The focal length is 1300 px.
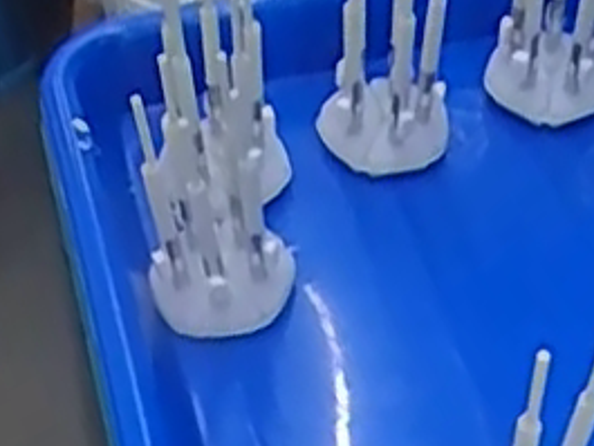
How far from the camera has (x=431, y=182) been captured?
1.288 feet

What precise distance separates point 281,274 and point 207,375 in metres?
0.034

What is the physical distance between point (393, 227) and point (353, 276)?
0.069 ft

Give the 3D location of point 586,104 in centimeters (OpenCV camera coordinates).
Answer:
(8.9, -3.6, 40.4)

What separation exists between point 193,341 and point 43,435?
2.976ft

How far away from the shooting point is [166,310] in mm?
351

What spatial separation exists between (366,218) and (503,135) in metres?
0.055

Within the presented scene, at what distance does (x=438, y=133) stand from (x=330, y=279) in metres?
0.060

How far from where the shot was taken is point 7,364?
135.4 centimetres

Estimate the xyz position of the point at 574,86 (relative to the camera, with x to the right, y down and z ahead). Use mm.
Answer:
(85, -42, 401)

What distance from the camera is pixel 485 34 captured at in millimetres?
416

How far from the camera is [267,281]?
35.5 centimetres

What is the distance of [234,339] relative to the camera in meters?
0.350

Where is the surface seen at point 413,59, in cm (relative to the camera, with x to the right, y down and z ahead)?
(3.3, -4.7, 37.6)

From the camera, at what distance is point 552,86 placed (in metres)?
0.403

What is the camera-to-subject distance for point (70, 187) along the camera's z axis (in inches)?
14.57

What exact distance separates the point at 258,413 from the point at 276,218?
0.065 metres

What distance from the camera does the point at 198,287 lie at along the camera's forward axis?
349 mm
